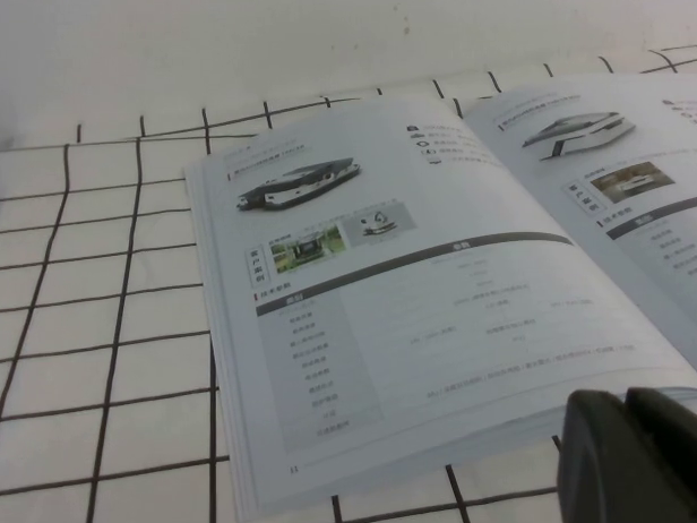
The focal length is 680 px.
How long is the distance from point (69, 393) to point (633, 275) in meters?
0.28

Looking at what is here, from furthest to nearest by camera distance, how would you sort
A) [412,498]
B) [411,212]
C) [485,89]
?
[485,89], [411,212], [412,498]

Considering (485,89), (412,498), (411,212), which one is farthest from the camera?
(485,89)

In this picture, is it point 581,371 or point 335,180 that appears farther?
point 335,180

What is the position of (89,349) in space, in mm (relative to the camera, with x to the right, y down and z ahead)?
(-127, 43, 338)

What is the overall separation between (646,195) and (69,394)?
32.7 cm

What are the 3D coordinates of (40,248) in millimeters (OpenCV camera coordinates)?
(-182, -8, 408)

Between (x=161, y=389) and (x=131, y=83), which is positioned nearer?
(x=161, y=389)

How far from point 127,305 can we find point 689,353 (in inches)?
10.91

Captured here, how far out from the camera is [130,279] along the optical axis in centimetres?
37.9

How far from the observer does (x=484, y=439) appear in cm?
27.8

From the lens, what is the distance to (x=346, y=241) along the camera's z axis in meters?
0.37

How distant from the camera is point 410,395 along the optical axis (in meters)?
0.29

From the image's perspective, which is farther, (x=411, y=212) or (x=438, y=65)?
(x=438, y=65)

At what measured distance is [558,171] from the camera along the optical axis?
0.43 meters

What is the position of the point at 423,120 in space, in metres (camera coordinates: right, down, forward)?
(0.052, -0.097, 0.471)

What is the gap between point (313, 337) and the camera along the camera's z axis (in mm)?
331

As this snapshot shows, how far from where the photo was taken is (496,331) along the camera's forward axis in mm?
311

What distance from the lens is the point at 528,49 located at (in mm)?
564

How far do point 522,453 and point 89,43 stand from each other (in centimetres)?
40.0

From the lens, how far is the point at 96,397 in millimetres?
315

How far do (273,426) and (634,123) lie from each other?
32.4 cm

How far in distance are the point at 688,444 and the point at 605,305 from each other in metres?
0.25
